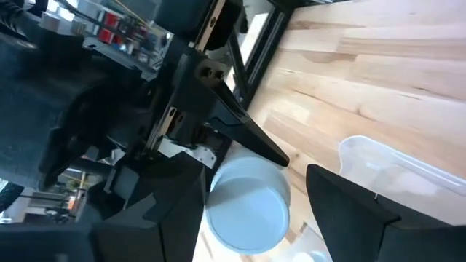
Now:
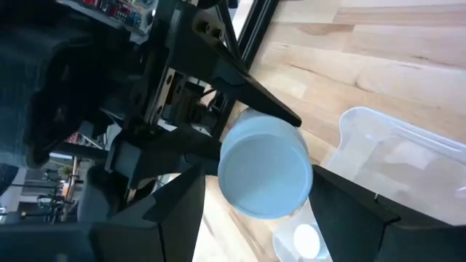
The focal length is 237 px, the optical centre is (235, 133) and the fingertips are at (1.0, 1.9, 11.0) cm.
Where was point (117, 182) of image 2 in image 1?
[113, 203]
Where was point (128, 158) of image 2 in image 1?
[127, 181]
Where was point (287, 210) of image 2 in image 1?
[270, 244]
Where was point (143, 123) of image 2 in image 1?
[144, 149]
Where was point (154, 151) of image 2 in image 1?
[151, 176]
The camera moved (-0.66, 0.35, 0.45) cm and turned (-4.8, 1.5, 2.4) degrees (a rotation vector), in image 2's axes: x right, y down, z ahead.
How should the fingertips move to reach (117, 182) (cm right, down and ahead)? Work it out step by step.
Same point in image 1: (113, 203)
Lens distortion: small
Without the rotation = (113, 203) rotated by (4.8, -1.5, -2.4) degrees = (110, 188)
Shift in x = 110 - 117 = -7 px, too small to triangulate
Depth by eye ≈ 14.4 cm
Right of the camera = (x - centre x) · depth / focal length = (117 - 235) · 14.4 / 237 = -7.2 cm
Down from the camera = (y - centre y) · depth / focal length = (182 - 133) · 14.4 / 237 = 3.0 cm
From the fingertips = (right, down, depth) - fingertips = (-7.2, 3.0, 14.4) - (1.0, 1.9, 11.0) = (-8.2, 1.1, 3.4) cm
Between the fingers? no
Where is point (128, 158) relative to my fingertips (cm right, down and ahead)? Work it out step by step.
Same point in image 1: (127, 181)
Lens distortion: small
Without the rotation = (127, 181) rotated by (4.8, -1.5, -2.4) degrees = (123, 166)
Shift in y = 166 - 158 = 8 px, too small to triangulate
Depth by eye ≈ 13.4 cm
Right of the camera = (x - centre x) · depth / focal length = (128 - 235) · 13.4 / 237 = -6.0 cm
Down from the camera = (y - centre y) · depth / focal length = (158 - 133) · 13.4 / 237 = 1.4 cm
From the fingertips = (right, down, depth) - fingertips = (-6.0, 1.4, 13.4) - (1.0, 1.9, 11.0) = (-7.0, -0.5, 2.4) cm
Between the fingers? no
